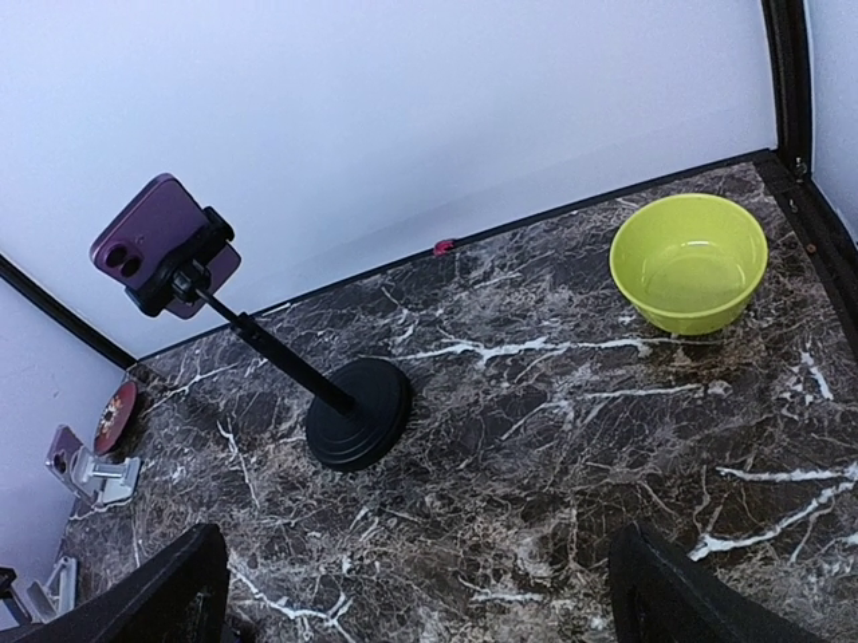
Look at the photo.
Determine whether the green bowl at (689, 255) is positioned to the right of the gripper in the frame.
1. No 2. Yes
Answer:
2. Yes
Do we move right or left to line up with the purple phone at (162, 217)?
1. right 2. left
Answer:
2. left
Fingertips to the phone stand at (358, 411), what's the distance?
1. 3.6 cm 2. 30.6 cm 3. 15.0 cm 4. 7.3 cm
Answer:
2. 30.6 cm
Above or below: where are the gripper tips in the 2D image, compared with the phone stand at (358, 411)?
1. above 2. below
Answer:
2. below
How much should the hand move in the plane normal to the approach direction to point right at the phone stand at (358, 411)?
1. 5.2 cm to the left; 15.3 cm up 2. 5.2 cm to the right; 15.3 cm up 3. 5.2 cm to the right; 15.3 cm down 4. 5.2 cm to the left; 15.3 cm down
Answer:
4. 5.2 cm to the left; 15.3 cm down
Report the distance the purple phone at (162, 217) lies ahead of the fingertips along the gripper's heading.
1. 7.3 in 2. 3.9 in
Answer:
1. 7.3 in
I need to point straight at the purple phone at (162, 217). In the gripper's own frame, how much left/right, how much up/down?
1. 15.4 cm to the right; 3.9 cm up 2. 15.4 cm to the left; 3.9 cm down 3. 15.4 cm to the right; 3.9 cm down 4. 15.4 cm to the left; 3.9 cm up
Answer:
4. 15.4 cm to the left; 3.9 cm up
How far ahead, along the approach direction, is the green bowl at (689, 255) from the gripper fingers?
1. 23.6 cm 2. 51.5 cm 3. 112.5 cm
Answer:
1. 23.6 cm
